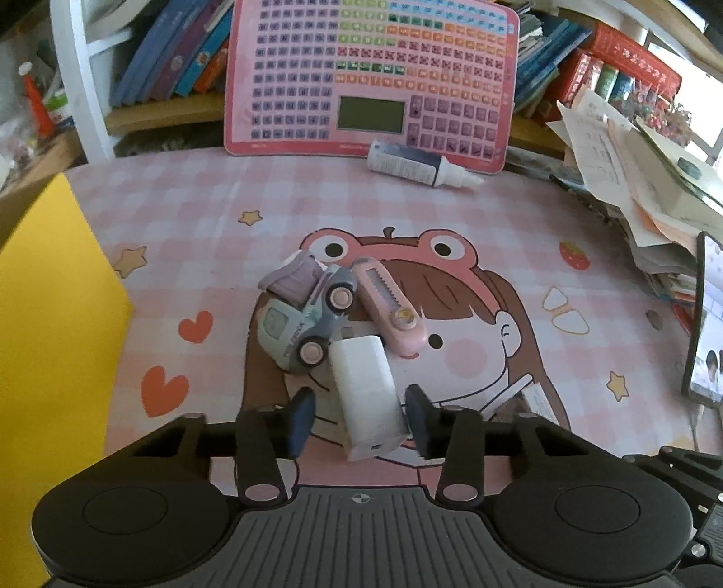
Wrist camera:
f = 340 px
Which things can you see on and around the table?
I can see a toy truck, a pink utility knife, a white block, a small bottle, a pink board with many little squares, books, papers and a phone.

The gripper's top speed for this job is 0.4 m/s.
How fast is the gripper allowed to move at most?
It may move at up to 0.4 m/s.

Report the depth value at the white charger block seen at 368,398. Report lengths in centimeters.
Its depth is about 14.2 cm.

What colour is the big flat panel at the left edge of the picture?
Bright yellow.

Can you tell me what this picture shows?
A black gripper reaches towards a few small objects on a table covered with a pink checked cloth that has a cartoon girl on it, with shelves of books behind.

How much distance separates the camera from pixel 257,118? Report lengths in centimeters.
Maybe 30.1 cm.

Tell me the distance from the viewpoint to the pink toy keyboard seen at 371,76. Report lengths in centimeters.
I'd say 28.6 cm.

